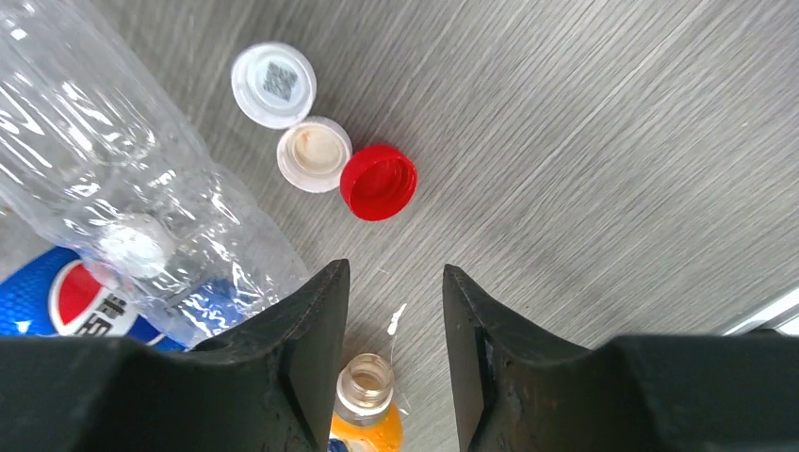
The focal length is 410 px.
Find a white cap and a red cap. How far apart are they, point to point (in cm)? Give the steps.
White cap: pixel (273, 77), depth ≈ 16.0 cm
Red cap: pixel (378, 174), depth ≈ 17.4 cm
Gap in the image plane ≈ 5.5 cm
Depth gap = 17.4 - 16.0 = 1.4 cm
Total distance = √(gap in the image plane² + depth gap²) = √(5.5² + 1.4²) = 5.7 cm
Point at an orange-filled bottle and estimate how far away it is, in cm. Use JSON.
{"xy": [367, 423], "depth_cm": 21.7}
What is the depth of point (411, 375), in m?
0.26
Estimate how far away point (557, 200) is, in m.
0.19
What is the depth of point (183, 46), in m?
0.16
